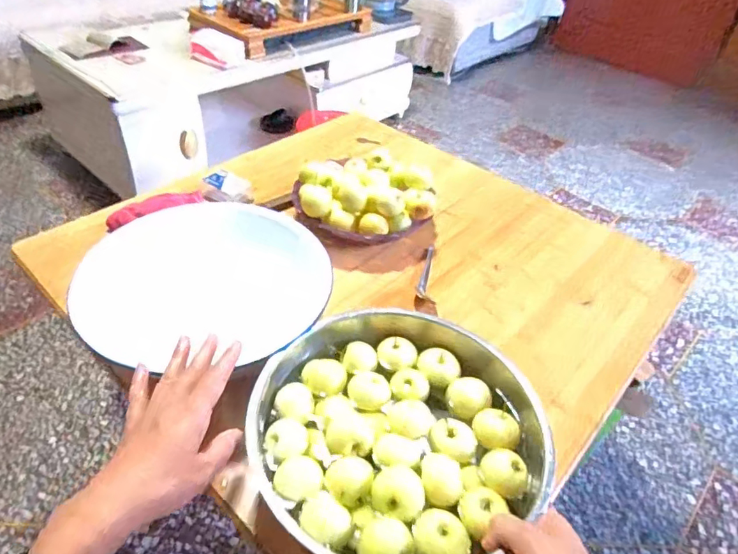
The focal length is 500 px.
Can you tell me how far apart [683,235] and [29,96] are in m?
2.732

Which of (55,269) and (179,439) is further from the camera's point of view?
(55,269)

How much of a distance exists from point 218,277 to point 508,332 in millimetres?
404

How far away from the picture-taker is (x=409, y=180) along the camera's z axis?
87.2 cm

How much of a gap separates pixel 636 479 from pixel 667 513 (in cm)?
8.5

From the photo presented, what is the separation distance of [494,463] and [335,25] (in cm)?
185.2

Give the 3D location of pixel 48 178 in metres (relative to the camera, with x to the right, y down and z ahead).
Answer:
(-1.218, -0.374, 1.859)

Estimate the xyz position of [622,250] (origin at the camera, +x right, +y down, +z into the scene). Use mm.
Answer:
(423, -44, 866)

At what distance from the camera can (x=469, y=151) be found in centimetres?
232.8

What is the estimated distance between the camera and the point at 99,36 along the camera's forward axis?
1.705m

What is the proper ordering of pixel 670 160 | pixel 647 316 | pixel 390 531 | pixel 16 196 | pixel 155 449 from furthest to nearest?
1. pixel 670 160
2. pixel 16 196
3. pixel 647 316
4. pixel 390 531
5. pixel 155 449

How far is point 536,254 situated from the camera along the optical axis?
84.3 cm

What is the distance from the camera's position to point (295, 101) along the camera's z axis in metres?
2.067

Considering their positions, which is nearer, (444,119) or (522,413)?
(522,413)

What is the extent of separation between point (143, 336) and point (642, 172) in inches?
91.34

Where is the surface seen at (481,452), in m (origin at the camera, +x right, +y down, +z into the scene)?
(0.111, 0.175, 0.508)

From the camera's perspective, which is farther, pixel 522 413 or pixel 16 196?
pixel 16 196

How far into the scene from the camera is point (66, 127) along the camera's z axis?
194.1 cm

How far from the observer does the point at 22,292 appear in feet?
4.657

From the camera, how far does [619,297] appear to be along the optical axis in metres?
0.778

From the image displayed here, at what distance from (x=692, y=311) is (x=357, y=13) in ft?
5.162

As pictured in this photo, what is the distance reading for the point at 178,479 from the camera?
0.375 metres

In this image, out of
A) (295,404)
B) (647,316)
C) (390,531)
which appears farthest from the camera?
(647,316)
